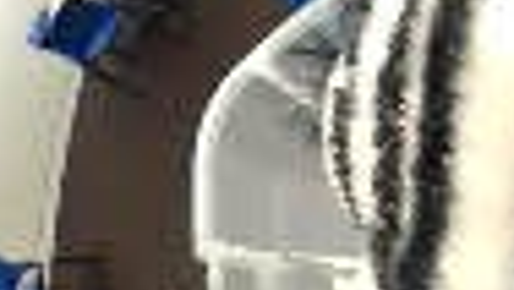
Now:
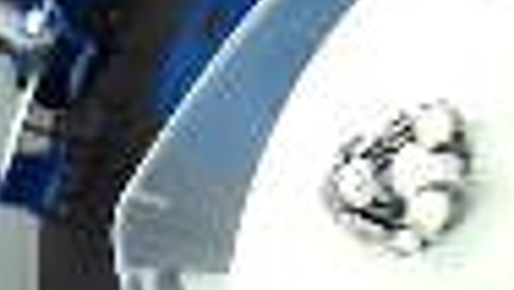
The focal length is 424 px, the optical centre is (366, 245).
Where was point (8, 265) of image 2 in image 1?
[41, 115]
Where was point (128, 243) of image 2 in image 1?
[227, 181]
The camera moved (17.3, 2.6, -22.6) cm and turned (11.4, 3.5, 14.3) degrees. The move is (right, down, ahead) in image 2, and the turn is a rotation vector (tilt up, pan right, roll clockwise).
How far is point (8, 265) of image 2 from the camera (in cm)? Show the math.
Same point in image 1: (41, 115)
Lens distortion: too large to triangulate
Estimated depth ≈ 320.1 cm
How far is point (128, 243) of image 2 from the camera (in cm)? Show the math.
Same point in image 1: (227, 181)
Lens distortion: too large to triangulate
Estimated depth ≈ 40.0 cm
